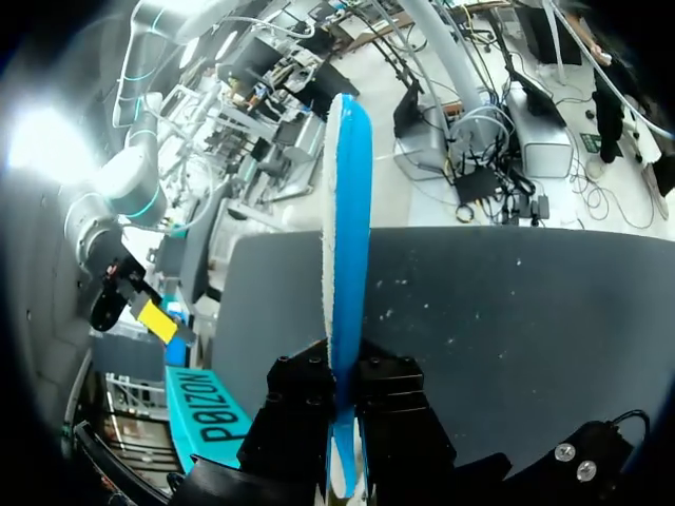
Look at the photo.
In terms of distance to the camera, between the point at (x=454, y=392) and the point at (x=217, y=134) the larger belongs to the point at (x=217, y=134).
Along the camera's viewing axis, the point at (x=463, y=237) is 8.0 inches out.
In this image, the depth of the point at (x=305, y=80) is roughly 57.2 inches.
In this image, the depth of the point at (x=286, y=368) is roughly 3.1 inches.
